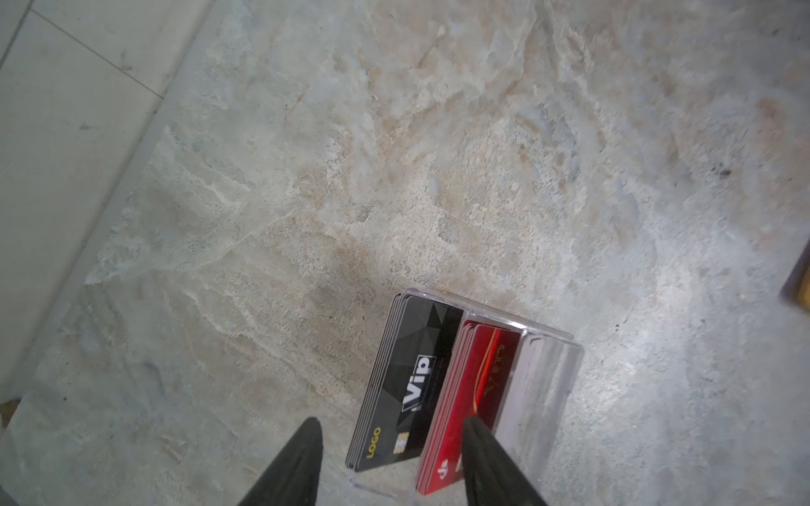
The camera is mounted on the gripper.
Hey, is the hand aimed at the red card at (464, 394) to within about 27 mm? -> no
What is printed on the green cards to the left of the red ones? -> Those cards are black; they say "Vip" and "LOGO".
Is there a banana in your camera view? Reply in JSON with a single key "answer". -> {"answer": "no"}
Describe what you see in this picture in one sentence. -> Two dark gripper fingertips are near a clear holder with stacks of black and red cards, resting on a mottled, stone-like surface.
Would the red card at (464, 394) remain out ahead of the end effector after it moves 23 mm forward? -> yes
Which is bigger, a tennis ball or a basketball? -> A basketball.
